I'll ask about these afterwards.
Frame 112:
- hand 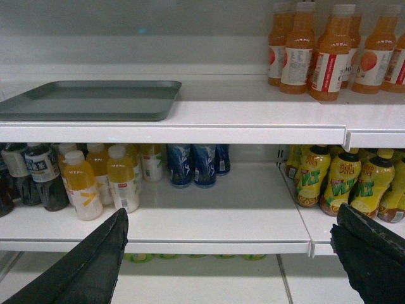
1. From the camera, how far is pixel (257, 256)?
It's about 84.3 cm away.
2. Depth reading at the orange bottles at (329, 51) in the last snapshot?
About 55.5 cm from the camera.
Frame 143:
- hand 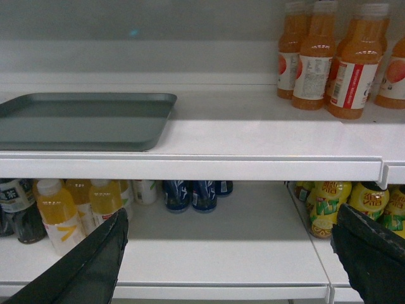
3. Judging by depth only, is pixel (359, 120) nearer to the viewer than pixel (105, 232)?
No
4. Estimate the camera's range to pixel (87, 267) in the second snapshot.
Maybe 6.9 cm.
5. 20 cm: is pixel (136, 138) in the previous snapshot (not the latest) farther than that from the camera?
Yes
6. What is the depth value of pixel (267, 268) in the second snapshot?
That's 54.2 cm.
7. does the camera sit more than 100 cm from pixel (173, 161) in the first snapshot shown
No
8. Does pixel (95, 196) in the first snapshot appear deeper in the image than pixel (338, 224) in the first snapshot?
Yes
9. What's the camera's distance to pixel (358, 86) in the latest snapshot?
That's 46.9 cm.
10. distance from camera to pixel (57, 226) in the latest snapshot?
That's 51.3 cm.
